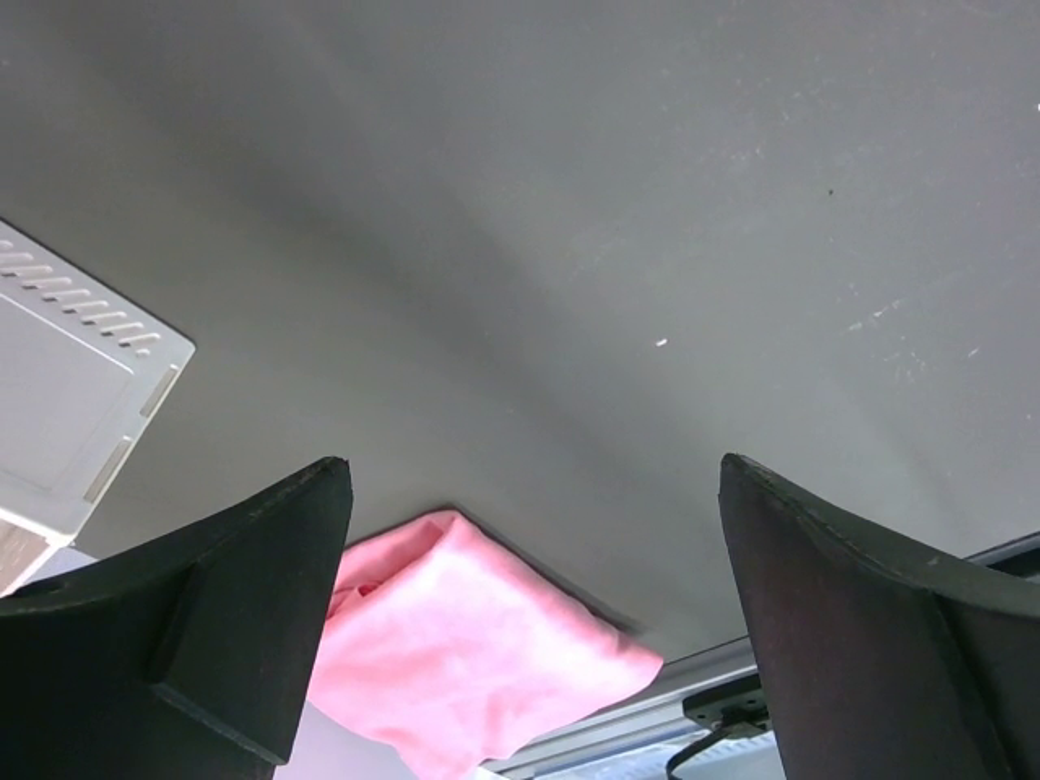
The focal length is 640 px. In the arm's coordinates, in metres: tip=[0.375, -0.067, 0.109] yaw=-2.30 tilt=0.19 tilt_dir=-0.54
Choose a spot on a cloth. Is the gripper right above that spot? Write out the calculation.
Cloth: at (457, 657)
Where the gripper would land: (544, 276)
Offset right in the image ≈ -0.048 m
Offset up in the image ≈ -0.224 m
Image right, in the arm's axes = (cos(yaw), sin(yaw)) = (cos(-2.30), sin(-2.30)) = (-0.666, -0.746)
Image up, in the arm's axes = (-sin(yaw), cos(yaw)) = (0.746, -0.666)
Move = offset right × image right + offset up × image up = -0.048 × (-0.666, -0.746) + (-0.224) × (0.746, -0.666) = (-0.135, 0.185) m
Target = tip + move = (0.375, -0.067) + (-0.135, 0.185) = (0.240, 0.118) m
Distance to move = √((-0.135)² + 0.185²) = 0.229 m
Lined up (within 0.02 m)? 0.229 ≥ 0.02, so no
